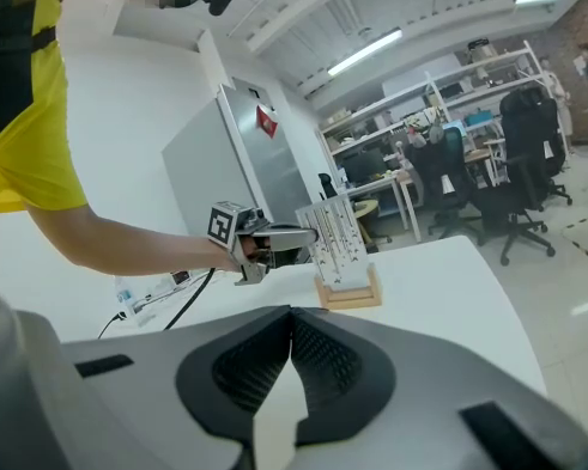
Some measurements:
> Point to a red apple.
I can't answer that: there isn't a red apple in the photo.
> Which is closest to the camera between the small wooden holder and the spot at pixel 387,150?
The small wooden holder, it seems.
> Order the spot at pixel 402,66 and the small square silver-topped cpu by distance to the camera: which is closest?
This photo doesn't show any small square silver-topped cpu.
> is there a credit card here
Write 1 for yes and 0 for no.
0
